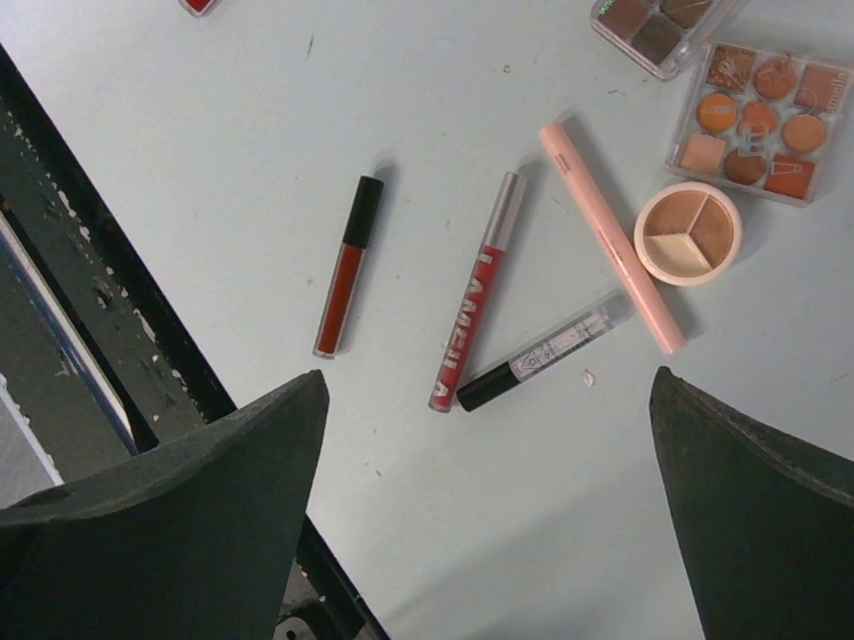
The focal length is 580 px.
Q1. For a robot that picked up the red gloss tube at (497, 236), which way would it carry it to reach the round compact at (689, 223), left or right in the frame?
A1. Right.

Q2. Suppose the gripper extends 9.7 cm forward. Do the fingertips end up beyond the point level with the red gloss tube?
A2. No.

